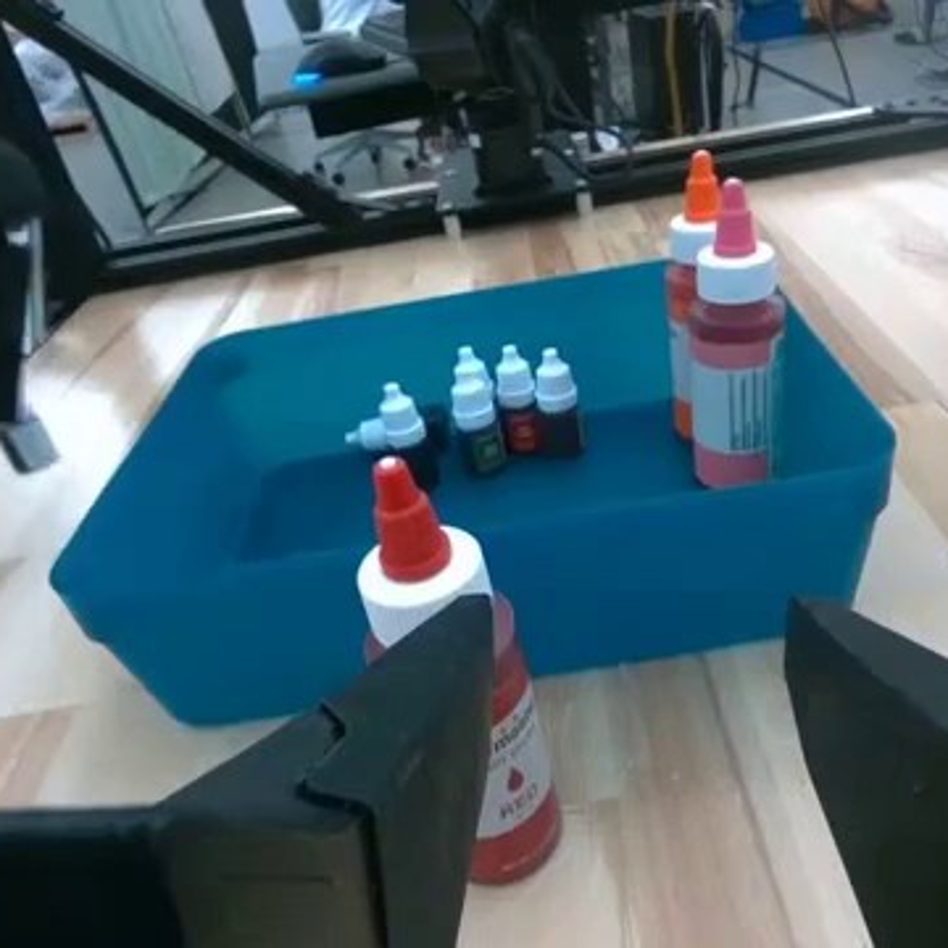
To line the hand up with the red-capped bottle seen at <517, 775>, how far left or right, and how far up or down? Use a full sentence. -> Pointing the fingers straight at the red-capped bottle seen at <517, 775> calls for a shift of 2.1 centimetres left and 8.3 centimetres down.
